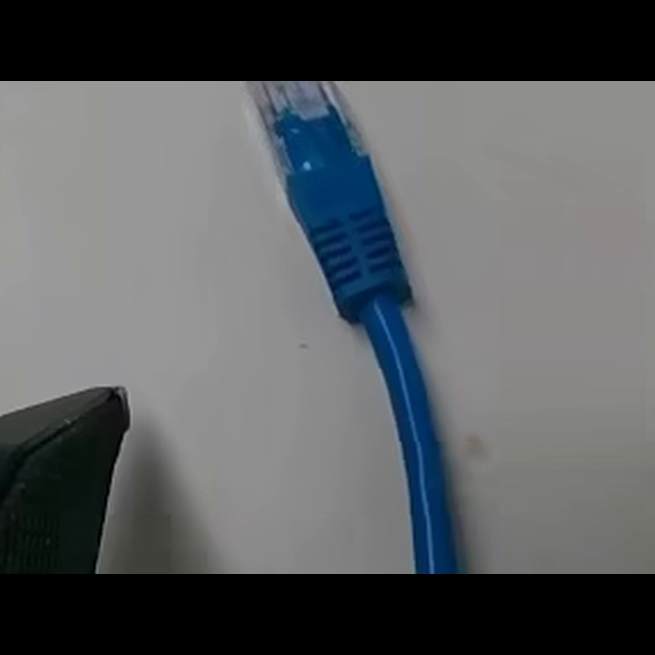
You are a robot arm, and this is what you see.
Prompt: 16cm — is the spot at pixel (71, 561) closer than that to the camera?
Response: yes

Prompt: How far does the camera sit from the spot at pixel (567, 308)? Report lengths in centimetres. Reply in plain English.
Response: Estimated at 11.5cm.

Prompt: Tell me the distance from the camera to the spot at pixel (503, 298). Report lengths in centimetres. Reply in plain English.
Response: I'd estimate 11.7cm.

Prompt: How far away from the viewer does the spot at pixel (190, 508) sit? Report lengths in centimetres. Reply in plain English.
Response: The spot at pixel (190, 508) sits about 10.7cm away.

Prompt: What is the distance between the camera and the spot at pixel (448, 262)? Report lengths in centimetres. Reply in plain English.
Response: It's roughly 12.0cm from the lens.

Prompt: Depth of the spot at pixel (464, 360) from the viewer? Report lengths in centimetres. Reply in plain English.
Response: Roughly 11.3cm from the viewpoint.

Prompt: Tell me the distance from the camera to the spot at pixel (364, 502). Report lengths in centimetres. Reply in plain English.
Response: It's roughly 10.6cm from the lens.

